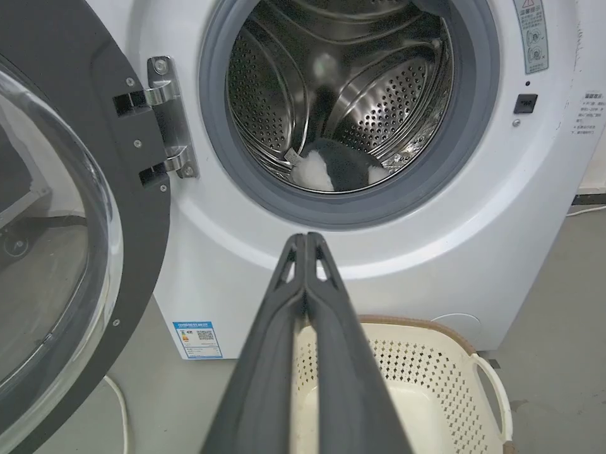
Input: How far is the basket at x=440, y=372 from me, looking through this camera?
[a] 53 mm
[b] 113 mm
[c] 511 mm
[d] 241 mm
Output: [c] 511 mm
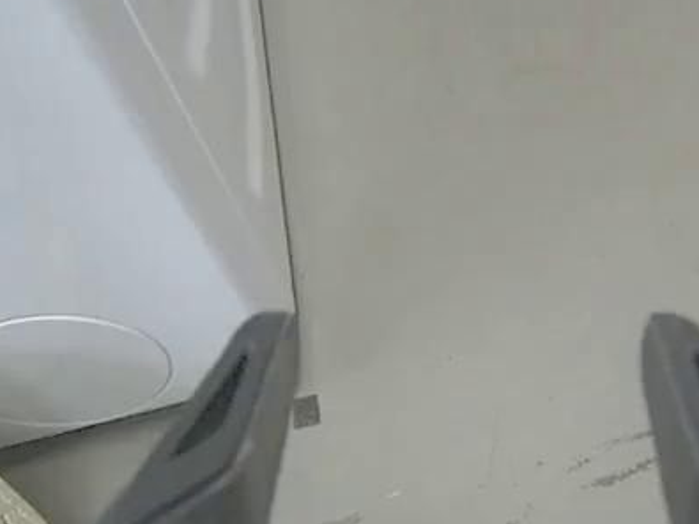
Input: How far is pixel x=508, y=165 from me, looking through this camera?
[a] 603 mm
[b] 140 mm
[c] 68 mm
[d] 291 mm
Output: [a] 603 mm
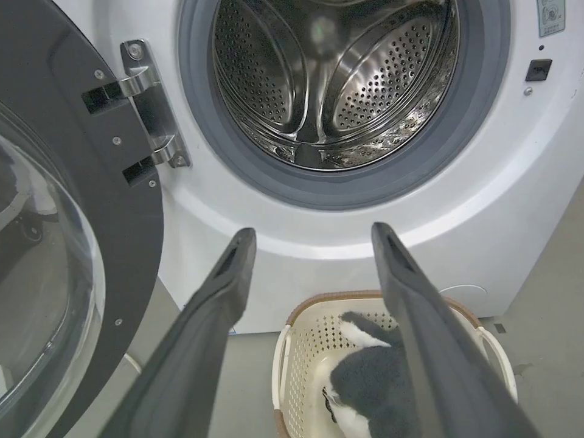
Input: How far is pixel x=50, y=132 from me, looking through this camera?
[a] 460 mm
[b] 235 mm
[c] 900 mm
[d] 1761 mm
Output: [b] 235 mm
